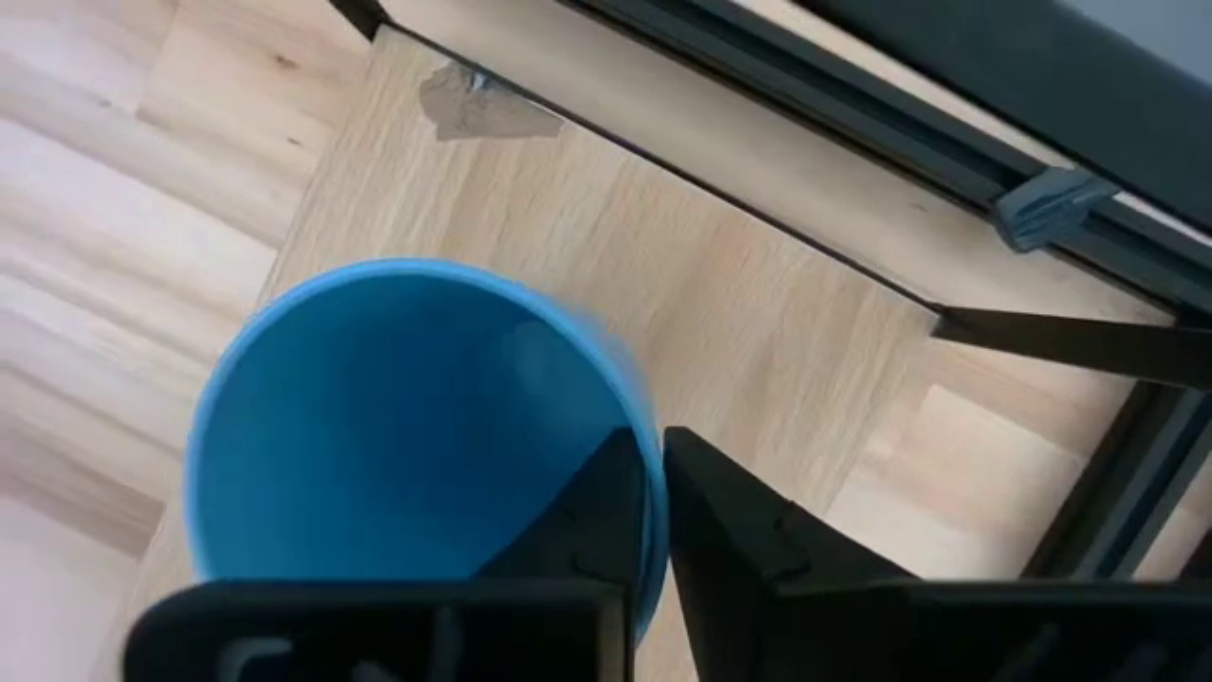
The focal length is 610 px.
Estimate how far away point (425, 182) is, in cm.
19.6
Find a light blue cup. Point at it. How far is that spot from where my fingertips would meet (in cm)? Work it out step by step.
Where the fingertips would meet: at (662, 451), depth ≈ 10.9 cm
Light blue cup: at (419, 394), depth ≈ 14.6 cm
Ahead = object depth − fingertip depth = 14.6 − 10.9 = 3.7 cm
Right of the fingertips ≈ -5.4 cm
Down from the fingertips ≈ -0.7 cm
Distance = √(ahead² + right² + down²) = √(3.7² + (-5.4)² + (-0.7)²) = 6.6 cm
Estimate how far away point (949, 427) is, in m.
0.24
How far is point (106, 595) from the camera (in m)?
0.26
